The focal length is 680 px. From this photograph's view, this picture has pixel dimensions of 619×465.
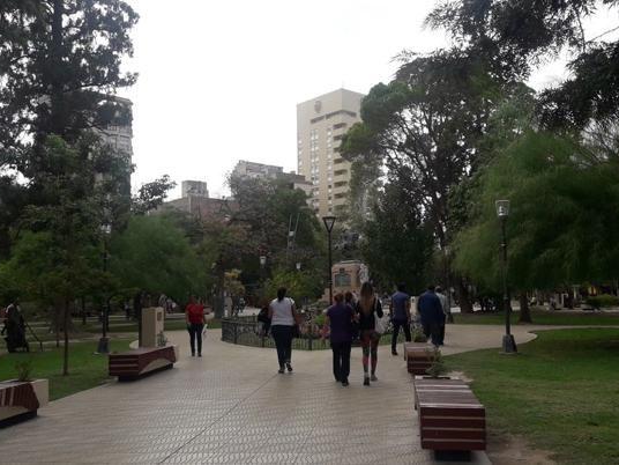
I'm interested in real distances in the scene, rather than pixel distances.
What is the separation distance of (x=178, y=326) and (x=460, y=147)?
19.7 metres

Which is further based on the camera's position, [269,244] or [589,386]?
[269,244]

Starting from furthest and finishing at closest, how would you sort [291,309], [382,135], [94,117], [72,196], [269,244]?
[269,244] > [382,135] > [94,117] > [72,196] > [291,309]

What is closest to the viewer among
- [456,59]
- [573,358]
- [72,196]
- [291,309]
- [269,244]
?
[456,59]

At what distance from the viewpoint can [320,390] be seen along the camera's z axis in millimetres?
11346

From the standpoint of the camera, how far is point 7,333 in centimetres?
2189

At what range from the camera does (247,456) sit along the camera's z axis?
673 cm

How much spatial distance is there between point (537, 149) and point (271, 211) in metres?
40.2

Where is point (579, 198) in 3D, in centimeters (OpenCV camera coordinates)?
(715, -90, 1802)

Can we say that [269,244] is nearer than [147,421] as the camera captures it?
No

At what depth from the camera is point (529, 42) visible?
7.48 meters

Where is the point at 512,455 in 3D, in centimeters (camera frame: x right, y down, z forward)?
(202, 221, 675)

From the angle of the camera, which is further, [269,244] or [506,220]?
[269,244]

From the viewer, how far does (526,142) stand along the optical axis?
19.3 metres

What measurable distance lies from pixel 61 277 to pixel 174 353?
10.5ft

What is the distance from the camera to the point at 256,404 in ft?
32.9

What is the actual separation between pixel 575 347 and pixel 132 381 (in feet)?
40.3

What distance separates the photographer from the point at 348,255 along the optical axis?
66.8 m

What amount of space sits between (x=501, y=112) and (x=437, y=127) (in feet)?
43.6

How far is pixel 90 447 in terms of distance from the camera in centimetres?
740

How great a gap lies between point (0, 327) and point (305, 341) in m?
29.6

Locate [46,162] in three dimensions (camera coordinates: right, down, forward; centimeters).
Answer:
(-1054, -280, 2701)

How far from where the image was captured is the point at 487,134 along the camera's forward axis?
32.8 metres
